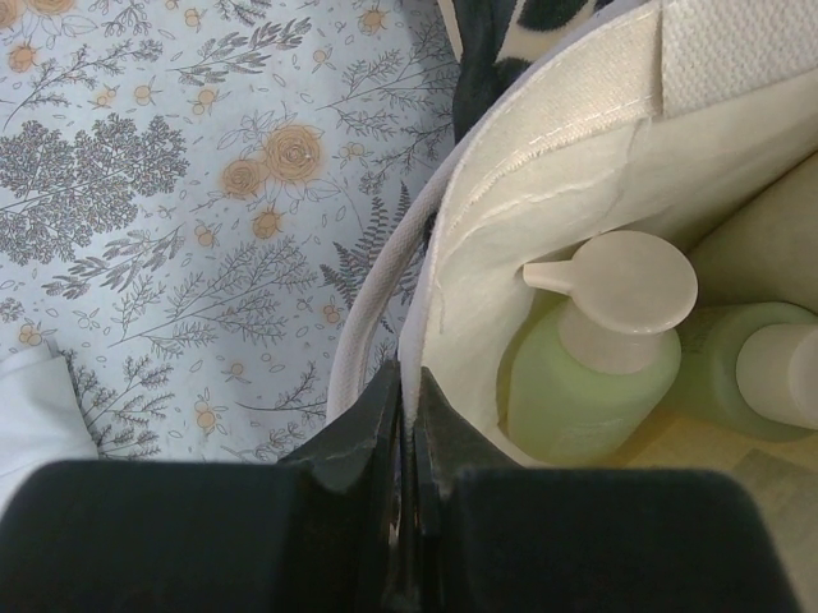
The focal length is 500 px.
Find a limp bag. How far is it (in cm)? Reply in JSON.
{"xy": [671, 109], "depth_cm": 12.7}
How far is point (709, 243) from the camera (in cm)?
27.3
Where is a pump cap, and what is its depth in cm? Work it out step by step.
Location: (776, 367)
Edges: (777, 325), (777, 420)
Apparent size = 420 − 325 = 95 px
True size ≈ 4.3 cm
Depth = focal length × true size / apparent size = 500 × 4.3 / 95 = 22.6 cm
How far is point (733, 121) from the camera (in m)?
0.149
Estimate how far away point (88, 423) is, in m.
0.351
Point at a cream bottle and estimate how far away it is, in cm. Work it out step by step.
Location: (594, 364)
Edges: (525, 338), (678, 358)
Apparent size = √((678 − 525)² + (358 − 338)²) = 154 px
True size ≈ 7.0 cm
Depth = focal length × true size / apparent size = 500 × 7.0 / 154 = 22.7 cm
